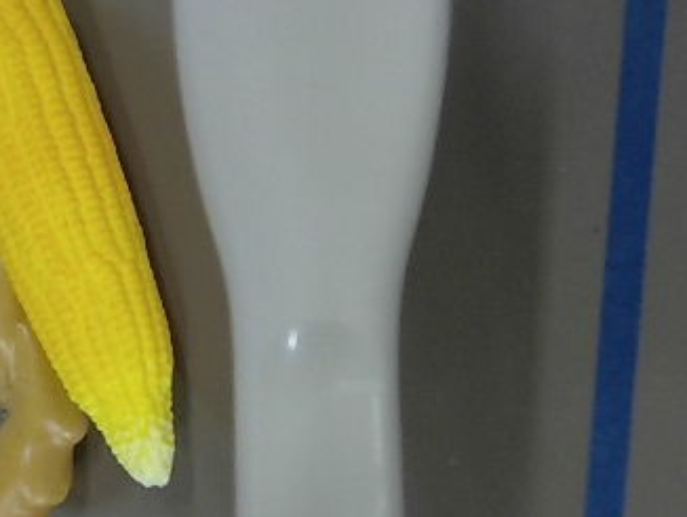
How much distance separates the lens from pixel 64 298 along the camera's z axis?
30.2 cm

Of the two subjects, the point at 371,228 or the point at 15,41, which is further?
the point at 15,41

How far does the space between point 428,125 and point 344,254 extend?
25mm

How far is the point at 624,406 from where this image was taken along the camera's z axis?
0.265 metres

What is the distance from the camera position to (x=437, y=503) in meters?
0.292

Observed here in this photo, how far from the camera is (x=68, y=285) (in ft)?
0.990

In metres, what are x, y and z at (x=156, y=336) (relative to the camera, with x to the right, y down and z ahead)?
(-0.061, 0.025, 0.313)

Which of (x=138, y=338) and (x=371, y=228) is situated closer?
(x=371, y=228)

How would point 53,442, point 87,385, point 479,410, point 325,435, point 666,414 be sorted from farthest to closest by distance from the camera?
point 53,442 → point 87,385 → point 479,410 → point 666,414 → point 325,435

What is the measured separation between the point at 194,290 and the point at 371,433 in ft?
0.628

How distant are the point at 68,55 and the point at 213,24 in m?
0.186

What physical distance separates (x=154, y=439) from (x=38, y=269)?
0.219ft

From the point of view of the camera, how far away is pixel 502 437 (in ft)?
0.923

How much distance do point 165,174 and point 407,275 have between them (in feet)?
0.311

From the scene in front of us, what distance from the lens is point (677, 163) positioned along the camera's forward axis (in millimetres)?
256

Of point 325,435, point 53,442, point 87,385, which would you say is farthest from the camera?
point 53,442

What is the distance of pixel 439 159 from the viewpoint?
11.22 inches

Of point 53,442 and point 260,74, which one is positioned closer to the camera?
point 260,74

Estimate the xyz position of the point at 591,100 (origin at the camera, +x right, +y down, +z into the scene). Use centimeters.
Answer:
(6.4, -4.1, 26.4)

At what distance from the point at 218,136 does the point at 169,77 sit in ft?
0.606

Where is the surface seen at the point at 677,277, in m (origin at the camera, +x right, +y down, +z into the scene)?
(0.084, 0.005, 0.257)

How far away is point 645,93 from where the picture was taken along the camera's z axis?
0.848ft

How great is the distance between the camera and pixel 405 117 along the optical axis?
15.2 cm
